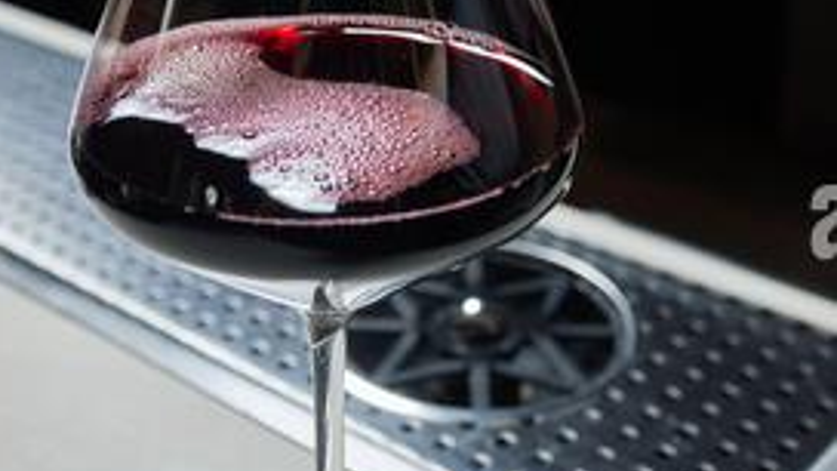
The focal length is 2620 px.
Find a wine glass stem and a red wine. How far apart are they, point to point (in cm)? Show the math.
Wine glass stem: pixel (327, 404), depth: about 55.9 cm
Red wine: pixel (321, 143), depth: about 54.7 cm
Difference in the image plane: about 5.7 cm
Depth difference = 55.9 - 54.7 = 1.2 cm
Total distance = sqrt(difference in the image plane^2 + depth difference^2) = sqrt(5.7^2 + 1.2^2) = 5.8 cm
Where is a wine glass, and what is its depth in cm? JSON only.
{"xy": [324, 63], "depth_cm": 56.2}
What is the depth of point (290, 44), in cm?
57.1
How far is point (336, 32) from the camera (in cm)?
56.1
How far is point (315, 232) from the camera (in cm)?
53.3
